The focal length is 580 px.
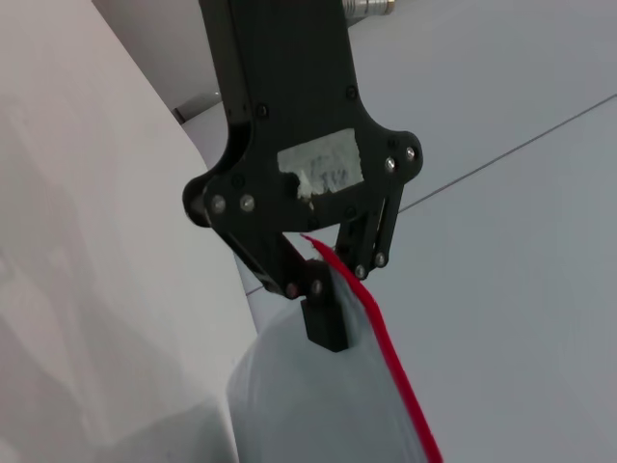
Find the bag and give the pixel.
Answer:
(318, 406)

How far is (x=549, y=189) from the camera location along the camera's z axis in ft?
1.921

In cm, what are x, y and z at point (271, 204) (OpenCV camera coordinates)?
(-1.3, -0.8, 17.0)

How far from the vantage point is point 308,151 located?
0.576ft

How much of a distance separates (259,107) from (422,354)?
1.366 feet

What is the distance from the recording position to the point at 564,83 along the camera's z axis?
25.62 inches

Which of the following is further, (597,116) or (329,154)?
(597,116)

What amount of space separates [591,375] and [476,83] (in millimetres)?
364

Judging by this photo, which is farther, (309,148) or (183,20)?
(183,20)

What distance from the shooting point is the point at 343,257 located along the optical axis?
198mm

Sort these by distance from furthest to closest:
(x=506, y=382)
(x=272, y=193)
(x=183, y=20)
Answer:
(x=183, y=20)
(x=506, y=382)
(x=272, y=193)

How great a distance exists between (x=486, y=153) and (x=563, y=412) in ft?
0.923

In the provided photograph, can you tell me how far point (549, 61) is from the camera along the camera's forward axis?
0.674 meters

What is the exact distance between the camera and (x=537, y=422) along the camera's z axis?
475 millimetres

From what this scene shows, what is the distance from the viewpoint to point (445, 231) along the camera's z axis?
1.966 ft

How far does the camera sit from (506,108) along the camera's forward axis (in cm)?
65.8

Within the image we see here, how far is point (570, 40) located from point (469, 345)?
1.278 feet

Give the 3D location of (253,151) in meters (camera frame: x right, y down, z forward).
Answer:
(-0.018, -0.023, 0.167)
